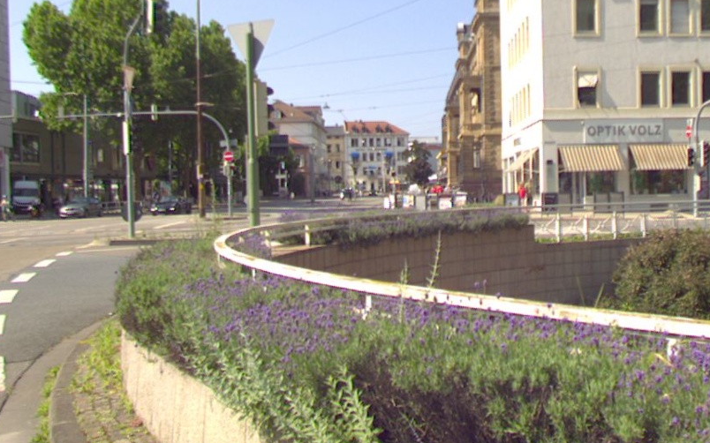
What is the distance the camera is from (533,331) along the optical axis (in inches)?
826

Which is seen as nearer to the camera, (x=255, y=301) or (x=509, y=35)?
(x=255, y=301)

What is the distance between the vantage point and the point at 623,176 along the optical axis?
4344cm

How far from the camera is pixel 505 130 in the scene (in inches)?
2362

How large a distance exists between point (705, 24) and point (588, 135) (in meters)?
11.5

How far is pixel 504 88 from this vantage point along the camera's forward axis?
5997cm

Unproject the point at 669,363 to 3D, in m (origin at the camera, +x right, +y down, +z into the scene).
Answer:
(6.85, 2.98, 18.74)

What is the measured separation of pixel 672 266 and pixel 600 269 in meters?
2.26

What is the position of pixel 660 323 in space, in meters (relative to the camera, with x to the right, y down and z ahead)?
(6.84, 2.21, 19.30)

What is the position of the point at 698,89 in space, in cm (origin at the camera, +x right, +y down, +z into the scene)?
(1751, -650, 4347)

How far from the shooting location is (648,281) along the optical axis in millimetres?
20171

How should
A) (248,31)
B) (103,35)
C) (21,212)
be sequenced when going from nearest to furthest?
(248,31) → (21,212) → (103,35)

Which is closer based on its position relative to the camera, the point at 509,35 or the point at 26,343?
the point at 26,343

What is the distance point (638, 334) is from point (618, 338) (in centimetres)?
71

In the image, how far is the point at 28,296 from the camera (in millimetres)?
13500

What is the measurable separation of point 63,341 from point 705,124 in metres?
40.4

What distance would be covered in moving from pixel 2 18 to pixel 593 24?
48.3 m

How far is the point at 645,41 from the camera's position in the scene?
4335 centimetres

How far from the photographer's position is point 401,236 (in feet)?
56.1

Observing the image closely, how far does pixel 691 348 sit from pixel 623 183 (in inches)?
971

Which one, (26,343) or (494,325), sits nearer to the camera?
(26,343)

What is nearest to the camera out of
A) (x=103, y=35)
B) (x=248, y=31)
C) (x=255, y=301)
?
(x=255, y=301)

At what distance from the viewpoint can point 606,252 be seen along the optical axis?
71.8 feet
